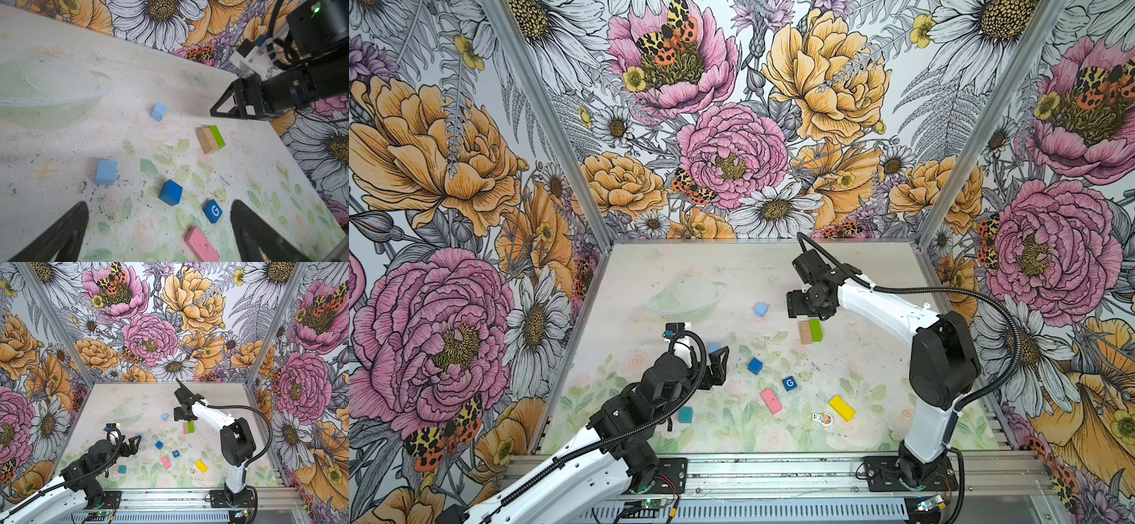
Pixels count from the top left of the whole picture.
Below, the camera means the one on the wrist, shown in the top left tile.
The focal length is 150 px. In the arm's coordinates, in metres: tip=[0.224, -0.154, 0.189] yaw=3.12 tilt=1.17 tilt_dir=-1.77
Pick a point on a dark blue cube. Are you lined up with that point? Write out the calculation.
Dark blue cube: at (170, 192)
Going straight down, the gripper lands at: (112, 235)
Gap right in the image: about 0.087 m
Gap up in the image: about 0.059 m
Image right, in the arm's axes = (cos(yaw), sin(yaw)) = (cos(3.12), sin(3.12)) = (-1.000, 0.022)
Image up, in the arm's axes = (-sin(yaw), cos(yaw)) = (-0.022, -1.000)
Move = gap right * image right + gap up * image up = 0.087 * (-1.000, 0.022) + 0.059 * (-0.022, -1.000) = (-0.088, -0.057) m
Goal = tip + move = (0.224, -0.154) + (-0.088, -0.057) = (0.136, -0.211) m
Length of the move = sqrt((-0.088)^2 + (-0.057)^2) = 0.105 m
Lined up (within 0.02 m)? 0.105 >= 0.02, so no
